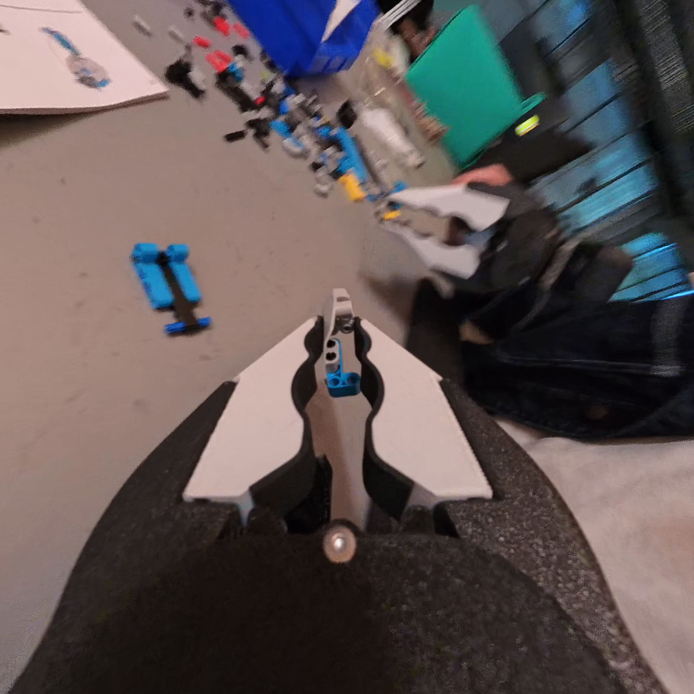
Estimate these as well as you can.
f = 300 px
The blue box near (306,32) from the green box near (466,87), distance in millimeters?
Answer:
Approx. 1023 mm.
Find the distance between the open white instruction booklet near (42,60) and the point at (608,90). (in millimeters)
Answer:
Approx. 6969 mm.
From the camera, how far is the open white instruction booklet near (42,60) in millimeters?
Answer:
Approx. 161 mm.
How far is the green box near (466,87) from me, looking through this camera in millimeters?
Answer:
Approx. 1064 mm.
In the actual world, the point at (469,205) is how far from the grey table near (101,192) in millimeters?
Answer:
Approx. 256 mm.
How far away does the grey table near (101,192) sit from the point where this was shot in millimeters?
Answer:
Approx. 160 mm.
